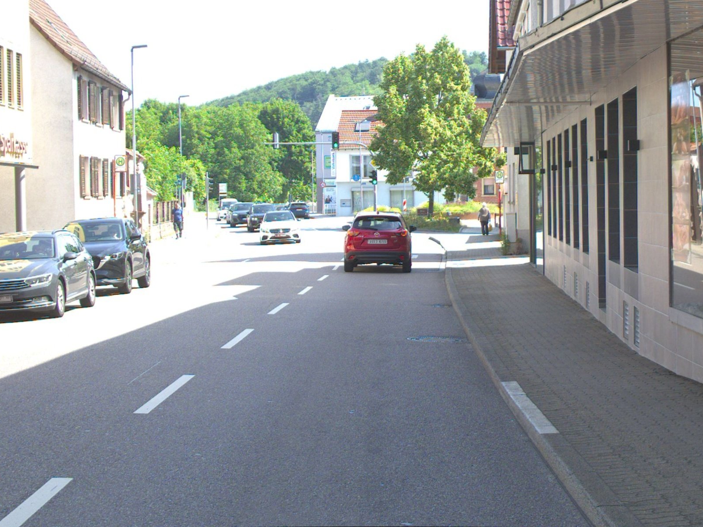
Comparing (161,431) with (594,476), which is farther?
(161,431)

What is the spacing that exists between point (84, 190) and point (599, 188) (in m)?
31.0

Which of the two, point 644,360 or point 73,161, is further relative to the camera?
point 73,161

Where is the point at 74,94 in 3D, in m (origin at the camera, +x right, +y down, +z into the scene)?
(-9.13, -5.54, 49.63)

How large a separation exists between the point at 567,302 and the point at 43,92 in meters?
21.9

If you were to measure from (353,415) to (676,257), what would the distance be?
3.36 meters

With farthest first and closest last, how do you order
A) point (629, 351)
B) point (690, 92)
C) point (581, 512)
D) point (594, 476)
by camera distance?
1. point (629, 351)
2. point (690, 92)
3. point (594, 476)
4. point (581, 512)

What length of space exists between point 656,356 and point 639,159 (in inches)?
121

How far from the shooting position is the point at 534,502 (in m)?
8.46

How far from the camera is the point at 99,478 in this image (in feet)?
29.5

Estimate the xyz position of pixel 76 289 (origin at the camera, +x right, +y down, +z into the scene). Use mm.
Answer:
(-4595, 426, 25258)

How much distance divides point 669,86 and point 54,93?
1509 inches

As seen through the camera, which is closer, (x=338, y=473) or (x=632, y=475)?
(x=632, y=475)

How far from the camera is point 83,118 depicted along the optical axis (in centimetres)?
4971

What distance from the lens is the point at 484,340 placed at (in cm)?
1858

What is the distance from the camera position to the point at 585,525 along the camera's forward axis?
307 inches

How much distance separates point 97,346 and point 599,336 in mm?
5985

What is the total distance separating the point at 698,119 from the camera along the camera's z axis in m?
12.5

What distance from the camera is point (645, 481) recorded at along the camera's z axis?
844cm

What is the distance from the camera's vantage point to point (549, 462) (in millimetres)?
9804

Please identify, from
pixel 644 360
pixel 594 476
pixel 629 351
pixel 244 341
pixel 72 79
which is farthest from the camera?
pixel 72 79

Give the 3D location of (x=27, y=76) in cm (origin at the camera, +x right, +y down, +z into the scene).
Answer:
(-860, -494, 4002)

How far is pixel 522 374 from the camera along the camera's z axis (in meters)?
14.4
